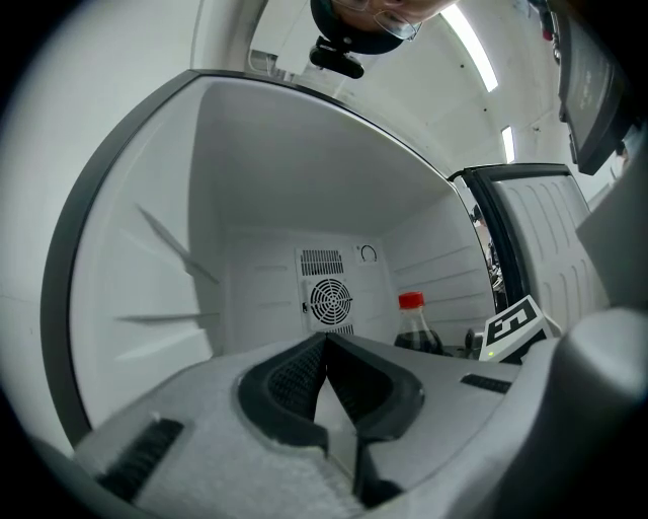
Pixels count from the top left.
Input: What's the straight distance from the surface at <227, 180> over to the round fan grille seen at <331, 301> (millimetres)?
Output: 229
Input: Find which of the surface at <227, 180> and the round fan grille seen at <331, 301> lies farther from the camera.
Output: round fan grille seen at <331, 301>
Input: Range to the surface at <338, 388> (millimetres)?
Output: 81
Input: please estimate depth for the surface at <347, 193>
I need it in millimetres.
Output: 198
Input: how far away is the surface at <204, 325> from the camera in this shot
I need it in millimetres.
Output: 108
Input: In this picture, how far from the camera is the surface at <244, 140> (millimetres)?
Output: 100
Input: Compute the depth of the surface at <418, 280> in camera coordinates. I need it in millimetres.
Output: 280
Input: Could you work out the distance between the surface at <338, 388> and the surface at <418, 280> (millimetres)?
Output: 275
